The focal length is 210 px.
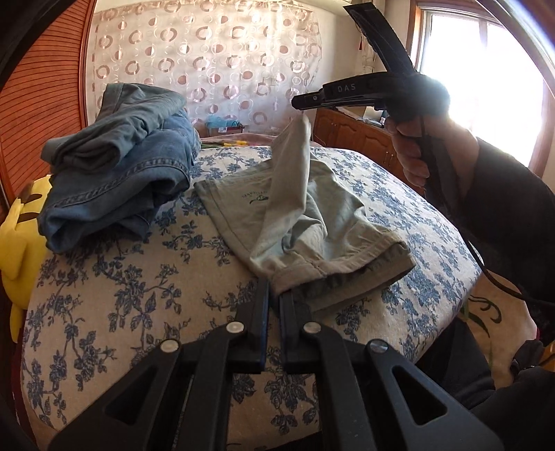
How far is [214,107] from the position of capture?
1765mm

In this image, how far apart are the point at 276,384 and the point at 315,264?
3.65 inches

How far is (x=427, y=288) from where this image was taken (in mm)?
203

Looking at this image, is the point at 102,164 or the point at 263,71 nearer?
the point at 102,164

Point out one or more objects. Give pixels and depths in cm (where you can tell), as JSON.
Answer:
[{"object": "yellow cushion", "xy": [21, 222]}, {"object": "patterned curtain", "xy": [208, 69], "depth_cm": 148.4}, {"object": "pale green pants", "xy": [312, 222], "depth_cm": 20.1}, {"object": "blue-flowered bedspread", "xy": [114, 298], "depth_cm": 14.4}]

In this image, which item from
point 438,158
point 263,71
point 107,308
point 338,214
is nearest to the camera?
point 107,308

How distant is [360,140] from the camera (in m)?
1.655

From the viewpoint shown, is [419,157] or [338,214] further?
[338,214]

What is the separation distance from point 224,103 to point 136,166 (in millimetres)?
2031

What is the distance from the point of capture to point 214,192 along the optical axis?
0.283 m

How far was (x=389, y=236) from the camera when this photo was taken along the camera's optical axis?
0.606ft

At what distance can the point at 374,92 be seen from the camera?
0.137 meters

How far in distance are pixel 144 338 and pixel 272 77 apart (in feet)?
7.391

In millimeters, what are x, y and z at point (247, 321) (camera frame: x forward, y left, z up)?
(87, 12, -40)

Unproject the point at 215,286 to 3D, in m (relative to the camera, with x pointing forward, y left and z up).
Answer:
(0.178, 0.053, -0.049)

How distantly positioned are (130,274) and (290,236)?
0.158 meters

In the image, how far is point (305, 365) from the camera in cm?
6.6

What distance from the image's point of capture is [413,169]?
0.179 metres
